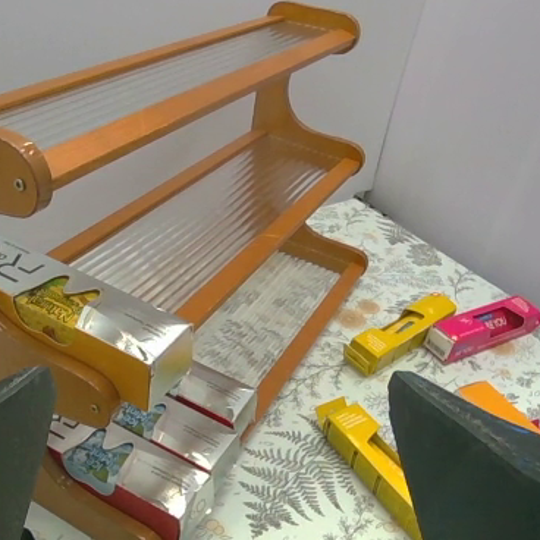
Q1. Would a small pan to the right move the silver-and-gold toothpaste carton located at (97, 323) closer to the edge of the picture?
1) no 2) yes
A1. 2

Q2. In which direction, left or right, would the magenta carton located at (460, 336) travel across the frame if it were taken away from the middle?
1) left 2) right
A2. 2

